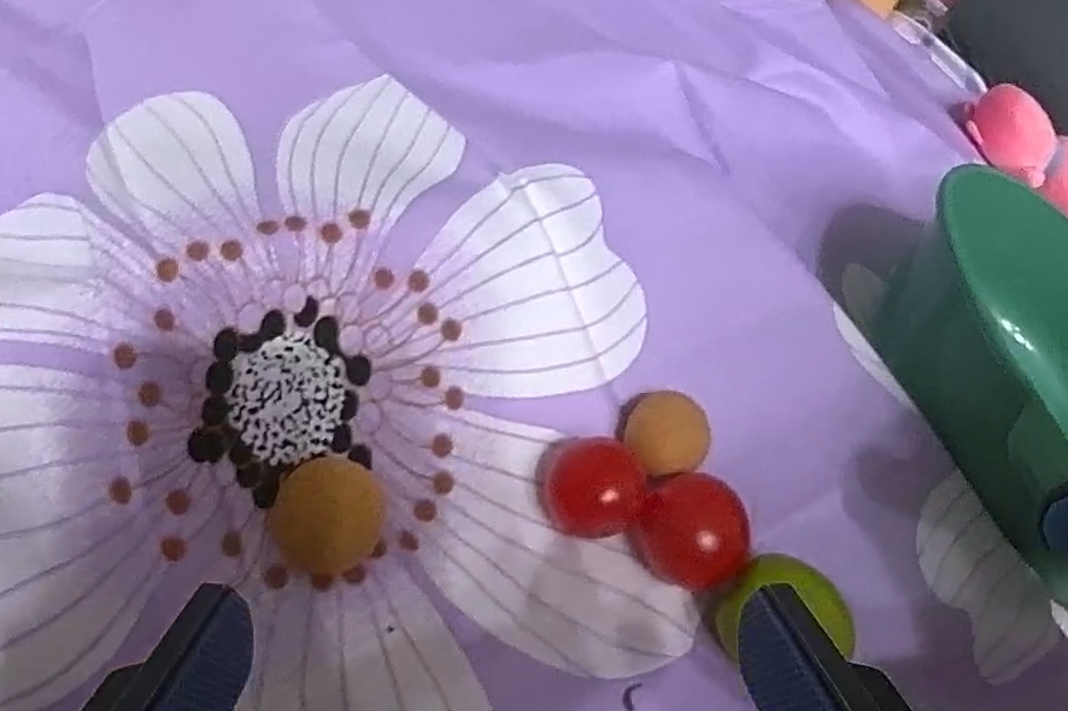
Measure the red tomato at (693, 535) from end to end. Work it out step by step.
True span ≈ 3.1 cm
Endpoints: (671, 581), (721, 480)
Span in the image = √((721 - 671)² + (581 - 480)²) = 113 px
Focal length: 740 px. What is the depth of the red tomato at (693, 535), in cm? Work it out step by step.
Distance = focal length × true span / span in the image = 740 × 3.1 / 113 = 20.3 cm
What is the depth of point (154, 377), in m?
0.16
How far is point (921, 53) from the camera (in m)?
0.65
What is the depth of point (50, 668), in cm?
12.0
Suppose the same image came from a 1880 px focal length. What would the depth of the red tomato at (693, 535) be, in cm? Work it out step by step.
Distance = focal length × true span / span in the image = 1880 × 3.1 / 113 = 51.6 cm
